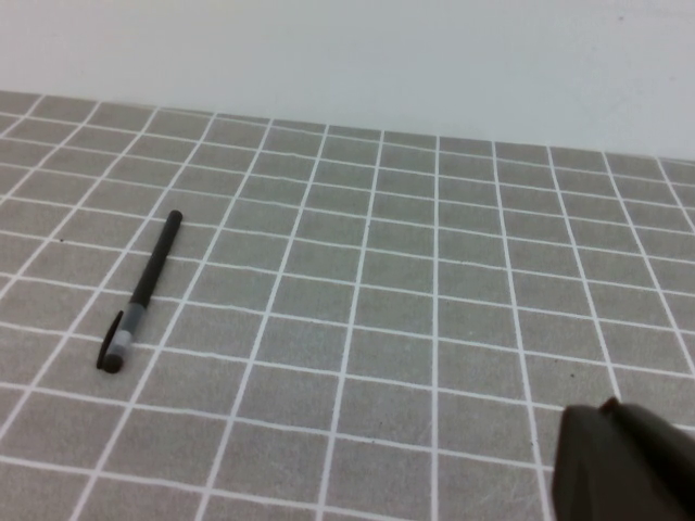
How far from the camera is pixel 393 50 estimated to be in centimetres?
52.4

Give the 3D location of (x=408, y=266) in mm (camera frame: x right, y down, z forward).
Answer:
(41, -5, 422)

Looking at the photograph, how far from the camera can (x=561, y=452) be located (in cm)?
11.6

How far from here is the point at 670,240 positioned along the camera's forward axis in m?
0.473

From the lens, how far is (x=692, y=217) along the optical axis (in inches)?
19.70

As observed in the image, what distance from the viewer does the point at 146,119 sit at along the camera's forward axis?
546mm

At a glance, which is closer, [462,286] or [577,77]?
[462,286]

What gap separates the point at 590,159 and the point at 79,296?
41.8cm

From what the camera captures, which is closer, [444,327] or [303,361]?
[303,361]

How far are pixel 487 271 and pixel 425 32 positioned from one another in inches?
8.22

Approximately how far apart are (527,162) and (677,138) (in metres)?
0.130

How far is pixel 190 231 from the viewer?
1.414 ft

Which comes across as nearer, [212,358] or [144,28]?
[212,358]

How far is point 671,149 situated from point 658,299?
206 mm

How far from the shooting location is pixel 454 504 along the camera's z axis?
0.289 metres

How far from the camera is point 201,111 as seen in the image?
0.568m

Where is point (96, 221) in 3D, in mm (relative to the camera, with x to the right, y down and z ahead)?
(-161, -34, 429)
